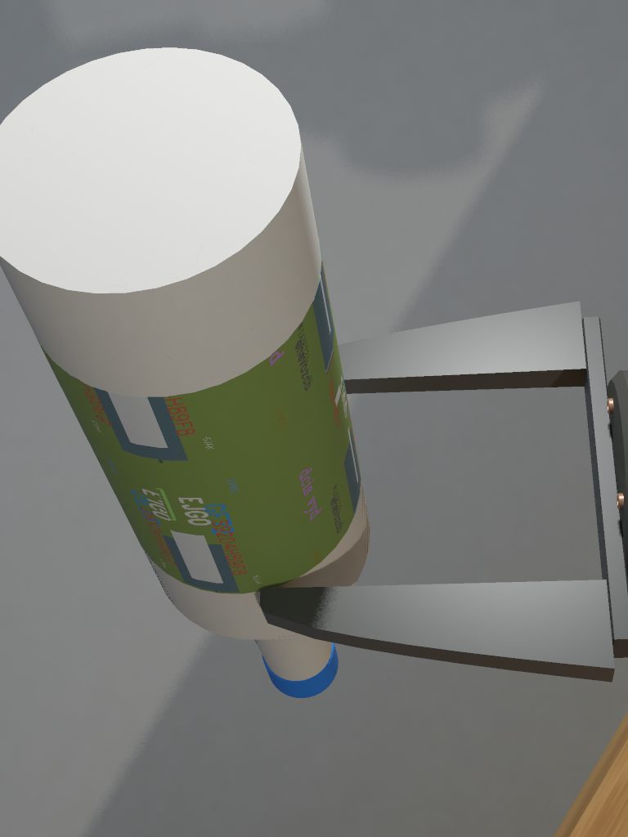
1. What depth does the camera see the bottle at column 192, row 330 at? Round it.
0.29 m
2. distance camera point column 472, row 722
Round it.
1.58 m
3. From this vantage point, how far off is point column 323, row 812? Round it.
1.58 m
4. Compute the norm of the vector from the bottle at column 192, row 330 to point column 123, row 64. Round it.
0.07 m
5. What's the camera depth reading for point column 278, row 743? Round it.
1.58 m
6. Please identify which of point column 355, row 26 and point column 123, row 64 is nearest the camera.
Point column 123, row 64
7. Give the depth of point column 82, row 204 relative to the camera. Round it.
0.29 m
8. Say the depth of point column 100, row 238. Round it.
0.29 m
